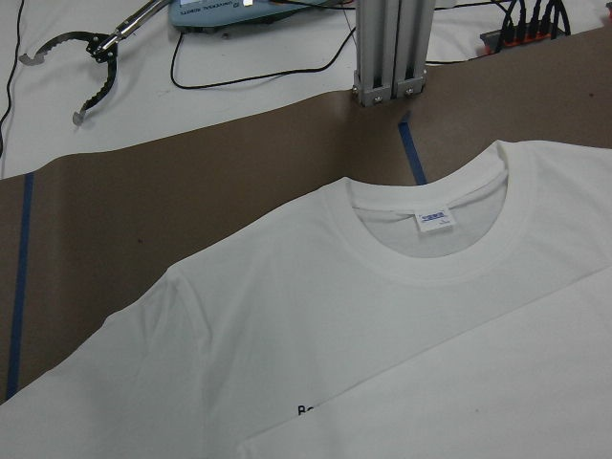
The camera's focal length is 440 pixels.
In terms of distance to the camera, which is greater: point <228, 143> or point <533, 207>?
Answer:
point <228, 143>
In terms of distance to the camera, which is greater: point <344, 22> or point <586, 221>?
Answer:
point <344, 22>
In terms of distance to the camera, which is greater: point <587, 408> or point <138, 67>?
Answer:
point <138, 67>
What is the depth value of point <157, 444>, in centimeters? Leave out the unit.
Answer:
35.2
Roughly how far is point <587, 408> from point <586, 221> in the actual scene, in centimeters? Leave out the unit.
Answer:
15.5
